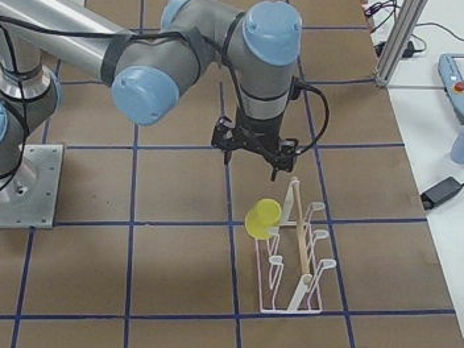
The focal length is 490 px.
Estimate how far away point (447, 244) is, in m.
1.232
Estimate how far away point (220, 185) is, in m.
1.235
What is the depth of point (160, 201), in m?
1.215
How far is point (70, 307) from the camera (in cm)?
107.6
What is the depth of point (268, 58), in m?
0.628
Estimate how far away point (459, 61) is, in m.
1.528
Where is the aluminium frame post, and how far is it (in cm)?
(400, 41), 127.3 cm
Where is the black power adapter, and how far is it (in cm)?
(446, 187), 129.6 cm
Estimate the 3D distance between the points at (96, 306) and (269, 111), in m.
0.582
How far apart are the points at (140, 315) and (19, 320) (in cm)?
26.4
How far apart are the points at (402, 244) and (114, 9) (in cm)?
115.2
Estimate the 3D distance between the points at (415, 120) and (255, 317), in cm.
84.9
